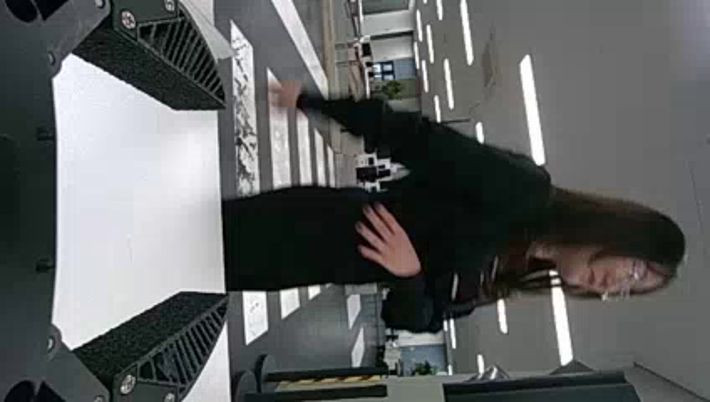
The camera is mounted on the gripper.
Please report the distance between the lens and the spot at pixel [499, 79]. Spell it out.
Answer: five hundred twenty centimetres
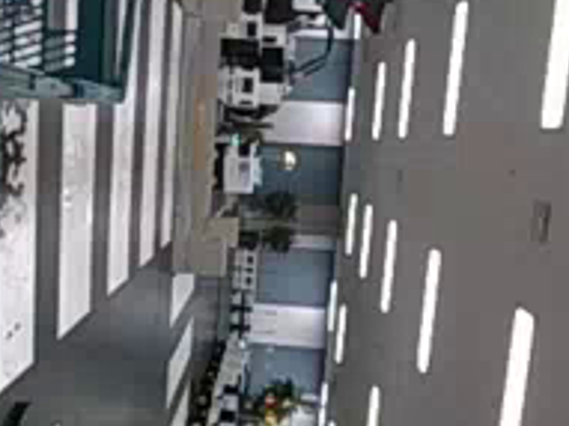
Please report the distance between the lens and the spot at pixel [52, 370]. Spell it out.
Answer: three hundred seven centimetres
